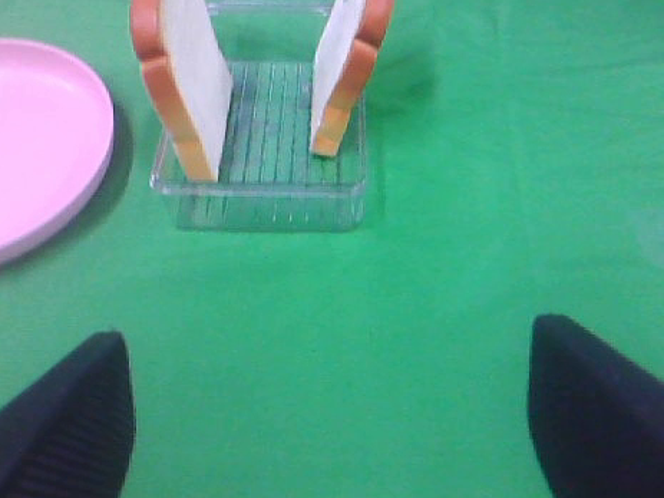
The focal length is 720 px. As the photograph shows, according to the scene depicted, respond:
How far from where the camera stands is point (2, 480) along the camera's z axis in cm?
7.7

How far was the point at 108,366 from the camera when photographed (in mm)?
108

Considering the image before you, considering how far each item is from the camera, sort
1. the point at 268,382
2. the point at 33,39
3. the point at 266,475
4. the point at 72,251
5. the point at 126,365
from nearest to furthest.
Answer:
the point at 126,365, the point at 266,475, the point at 268,382, the point at 72,251, the point at 33,39

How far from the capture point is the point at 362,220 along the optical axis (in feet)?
1.555

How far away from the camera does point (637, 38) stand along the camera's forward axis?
0.596 metres

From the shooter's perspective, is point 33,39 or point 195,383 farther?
point 33,39

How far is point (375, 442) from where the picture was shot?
15.17 inches

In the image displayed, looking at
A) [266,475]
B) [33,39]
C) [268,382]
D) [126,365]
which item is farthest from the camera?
[33,39]

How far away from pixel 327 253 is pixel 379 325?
0.197 ft

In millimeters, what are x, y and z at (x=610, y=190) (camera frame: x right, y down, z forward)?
(189, -40, 493)

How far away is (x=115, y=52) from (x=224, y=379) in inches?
12.35

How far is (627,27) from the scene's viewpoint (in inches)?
23.76

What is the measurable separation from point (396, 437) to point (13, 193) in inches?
11.62

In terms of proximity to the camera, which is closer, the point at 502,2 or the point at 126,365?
the point at 126,365

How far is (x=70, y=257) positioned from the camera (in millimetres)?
455

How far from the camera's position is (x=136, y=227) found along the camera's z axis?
0.470 metres

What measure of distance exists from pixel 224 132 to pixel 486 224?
19.6 cm

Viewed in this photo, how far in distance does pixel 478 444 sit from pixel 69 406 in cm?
32.2

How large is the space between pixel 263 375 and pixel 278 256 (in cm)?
8.2

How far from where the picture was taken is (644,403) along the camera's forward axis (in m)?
0.091

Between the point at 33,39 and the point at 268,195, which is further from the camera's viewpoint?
the point at 33,39

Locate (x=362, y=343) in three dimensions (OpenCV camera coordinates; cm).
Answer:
(1.7, 5.4, 42.0)

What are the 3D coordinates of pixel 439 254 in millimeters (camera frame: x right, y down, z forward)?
(68, 3, 458)
